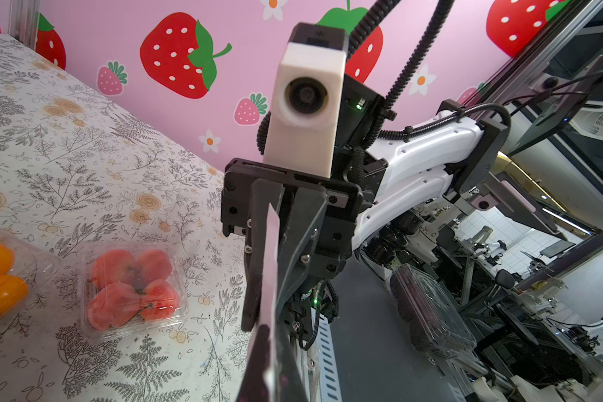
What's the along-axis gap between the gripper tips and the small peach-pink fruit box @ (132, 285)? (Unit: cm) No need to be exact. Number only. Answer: 12
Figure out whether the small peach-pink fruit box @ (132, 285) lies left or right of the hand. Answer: left
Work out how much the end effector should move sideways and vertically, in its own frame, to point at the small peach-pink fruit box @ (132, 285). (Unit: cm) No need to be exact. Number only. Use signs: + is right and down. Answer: -15, 10
